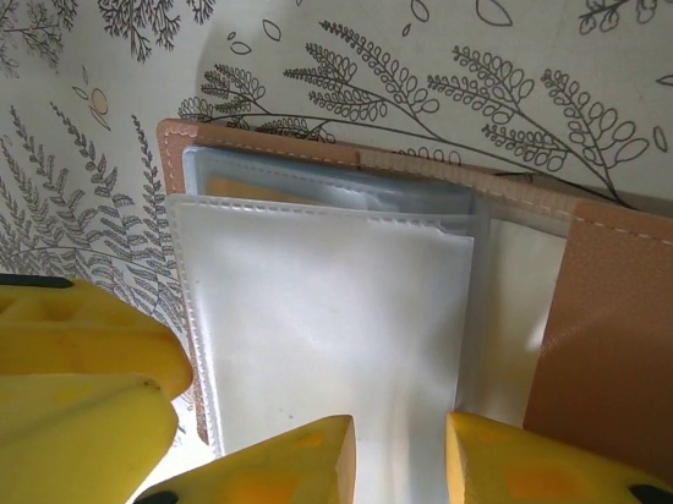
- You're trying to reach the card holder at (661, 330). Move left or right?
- Right!
